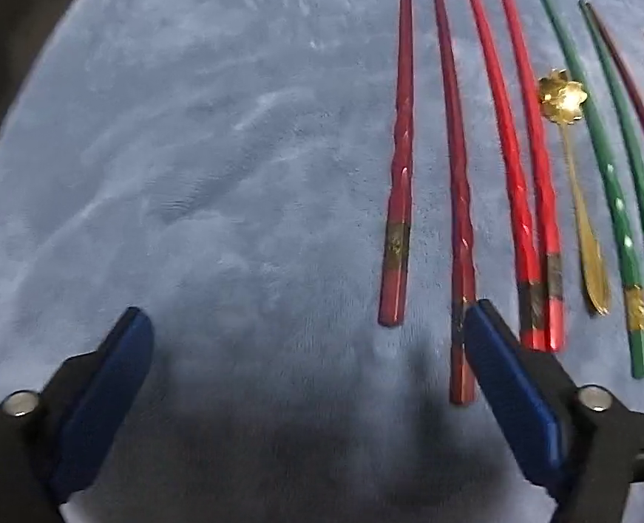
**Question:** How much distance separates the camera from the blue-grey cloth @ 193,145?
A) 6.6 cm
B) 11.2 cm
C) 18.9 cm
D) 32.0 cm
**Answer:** C

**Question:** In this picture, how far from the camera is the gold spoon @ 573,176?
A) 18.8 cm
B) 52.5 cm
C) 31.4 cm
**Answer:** A

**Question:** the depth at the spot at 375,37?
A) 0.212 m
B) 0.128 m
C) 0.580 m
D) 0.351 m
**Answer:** A

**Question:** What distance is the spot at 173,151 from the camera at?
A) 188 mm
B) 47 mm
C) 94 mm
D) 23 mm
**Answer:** A

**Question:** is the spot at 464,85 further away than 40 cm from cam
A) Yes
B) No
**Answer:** B

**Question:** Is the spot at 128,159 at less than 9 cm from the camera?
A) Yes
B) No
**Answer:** B

